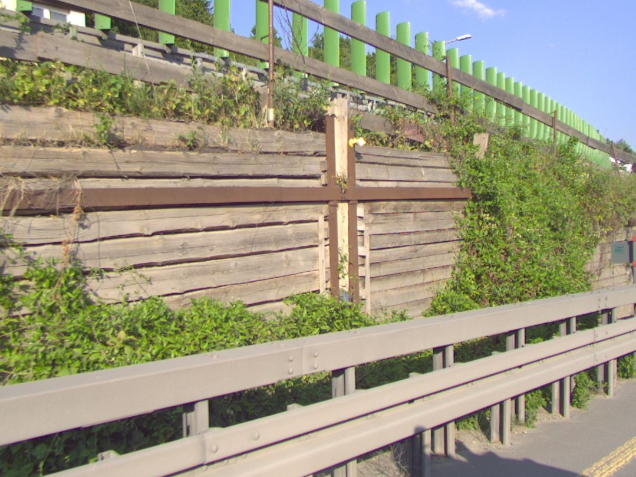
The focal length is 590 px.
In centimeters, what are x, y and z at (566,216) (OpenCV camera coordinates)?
(303, -26, 753)

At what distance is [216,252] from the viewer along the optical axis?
12.6 ft

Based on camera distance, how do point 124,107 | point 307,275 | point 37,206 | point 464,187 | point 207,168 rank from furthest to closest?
point 464,187
point 307,275
point 207,168
point 124,107
point 37,206

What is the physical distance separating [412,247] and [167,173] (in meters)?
2.73

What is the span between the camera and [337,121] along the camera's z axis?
4.74 meters

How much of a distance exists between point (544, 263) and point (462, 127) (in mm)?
1614

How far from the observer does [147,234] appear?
11.5 feet

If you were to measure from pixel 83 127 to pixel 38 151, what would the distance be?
0.33 meters

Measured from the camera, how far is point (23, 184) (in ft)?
9.66

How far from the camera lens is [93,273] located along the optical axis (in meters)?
3.22

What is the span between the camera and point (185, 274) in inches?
144

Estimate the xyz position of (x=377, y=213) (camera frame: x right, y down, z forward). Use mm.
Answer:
(509, -209, 5180)

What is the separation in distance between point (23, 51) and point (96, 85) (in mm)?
460

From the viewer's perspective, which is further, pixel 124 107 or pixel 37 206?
pixel 124 107

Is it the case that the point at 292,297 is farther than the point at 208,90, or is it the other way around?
the point at 292,297

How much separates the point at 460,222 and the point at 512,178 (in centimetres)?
129

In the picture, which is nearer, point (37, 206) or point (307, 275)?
point (37, 206)

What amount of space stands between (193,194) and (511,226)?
3883mm

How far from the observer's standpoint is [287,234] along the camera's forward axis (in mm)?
4338

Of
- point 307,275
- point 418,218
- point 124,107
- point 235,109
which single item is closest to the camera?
point 124,107

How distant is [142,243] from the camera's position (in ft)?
11.3

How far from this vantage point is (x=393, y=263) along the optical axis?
17.6 ft

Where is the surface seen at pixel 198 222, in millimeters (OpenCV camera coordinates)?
(-776, -100, 3748)
